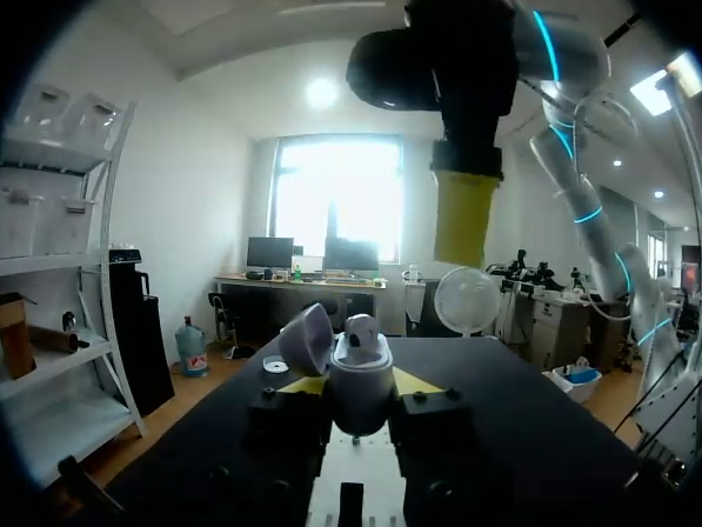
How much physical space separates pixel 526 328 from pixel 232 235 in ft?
10.464

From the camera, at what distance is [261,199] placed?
9.829ft

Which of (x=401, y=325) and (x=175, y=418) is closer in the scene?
(x=175, y=418)

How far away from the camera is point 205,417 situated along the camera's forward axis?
27.5cm

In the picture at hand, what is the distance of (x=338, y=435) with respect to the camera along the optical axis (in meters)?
0.271

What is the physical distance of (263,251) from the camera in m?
2.675

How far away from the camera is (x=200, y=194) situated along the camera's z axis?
2048mm

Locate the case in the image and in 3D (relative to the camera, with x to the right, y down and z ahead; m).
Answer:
(360, 385), at (0.003, 0.046, 0.086)

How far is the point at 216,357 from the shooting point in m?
2.016

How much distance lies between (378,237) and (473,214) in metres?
2.789

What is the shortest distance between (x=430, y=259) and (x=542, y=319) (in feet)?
4.898

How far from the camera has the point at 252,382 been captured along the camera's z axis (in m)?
0.409

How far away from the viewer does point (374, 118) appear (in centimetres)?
238.8

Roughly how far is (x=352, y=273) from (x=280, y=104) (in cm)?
199.0

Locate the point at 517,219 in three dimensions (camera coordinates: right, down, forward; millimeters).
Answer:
(1976, -553, 2431)

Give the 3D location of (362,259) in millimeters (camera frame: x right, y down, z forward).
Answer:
(124, -44, 2619)

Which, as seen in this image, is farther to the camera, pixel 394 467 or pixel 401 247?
pixel 401 247

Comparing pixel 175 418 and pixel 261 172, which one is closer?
pixel 175 418

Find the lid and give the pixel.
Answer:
(306, 338)
